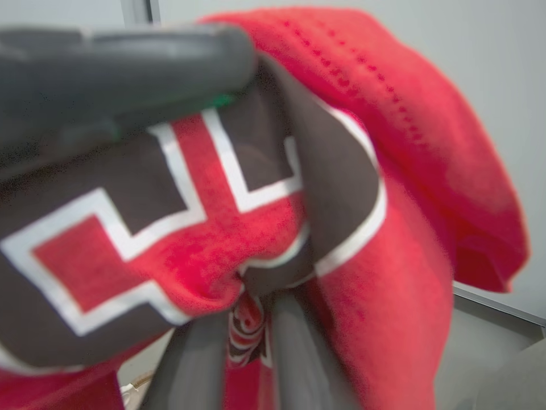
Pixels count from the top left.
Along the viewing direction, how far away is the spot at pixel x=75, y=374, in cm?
5.6 cm.

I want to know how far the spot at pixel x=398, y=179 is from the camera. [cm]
Looks like 7.6 cm.

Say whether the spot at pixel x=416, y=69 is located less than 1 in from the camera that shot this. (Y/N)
N

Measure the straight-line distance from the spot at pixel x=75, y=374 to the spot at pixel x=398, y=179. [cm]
Best guess: 9.0 cm.

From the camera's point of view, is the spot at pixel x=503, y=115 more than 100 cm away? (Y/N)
N

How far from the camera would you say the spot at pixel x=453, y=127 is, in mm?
The depth is 70 mm.

